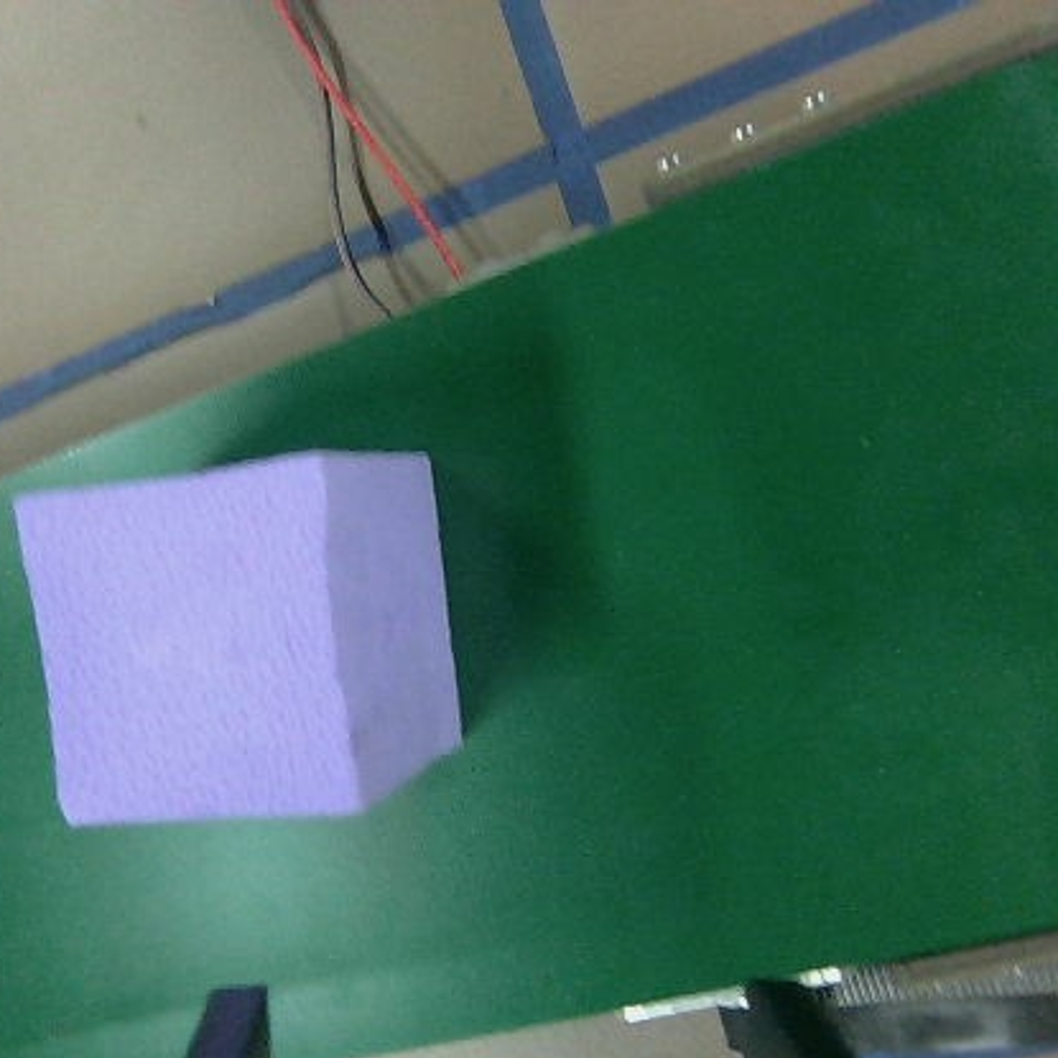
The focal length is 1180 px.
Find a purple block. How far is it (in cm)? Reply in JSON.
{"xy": [235, 669], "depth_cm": 21.2}
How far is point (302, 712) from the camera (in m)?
0.21
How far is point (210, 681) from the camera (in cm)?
21.4
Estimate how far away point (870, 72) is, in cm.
27.6
